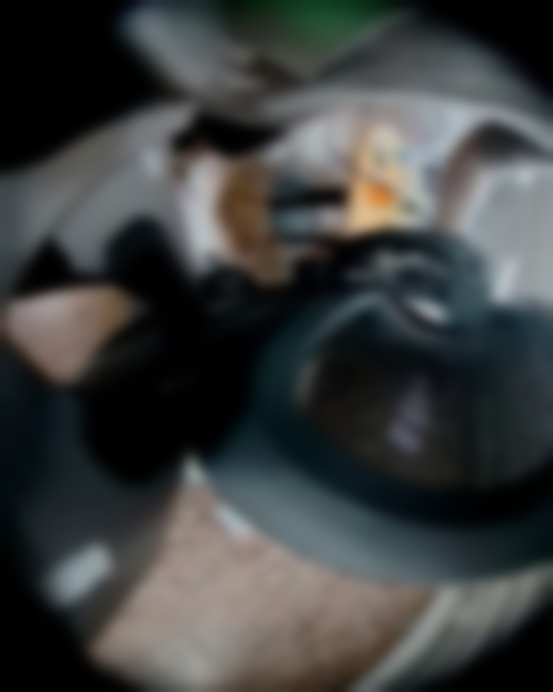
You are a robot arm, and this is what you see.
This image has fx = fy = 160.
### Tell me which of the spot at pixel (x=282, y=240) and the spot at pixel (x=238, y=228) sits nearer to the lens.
The spot at pixel (x=238, y=228)

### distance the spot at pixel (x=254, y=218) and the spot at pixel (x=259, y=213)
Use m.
0.06 meters

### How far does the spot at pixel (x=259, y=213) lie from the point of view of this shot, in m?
0.90 meters

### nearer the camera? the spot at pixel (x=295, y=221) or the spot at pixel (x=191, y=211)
The spot at pixel (x=191, y=211)

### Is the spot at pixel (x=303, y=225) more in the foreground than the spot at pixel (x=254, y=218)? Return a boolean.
False

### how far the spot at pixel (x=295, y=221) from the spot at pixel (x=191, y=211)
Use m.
0.77 meters

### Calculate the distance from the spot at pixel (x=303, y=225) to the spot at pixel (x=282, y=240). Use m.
0.25 meters

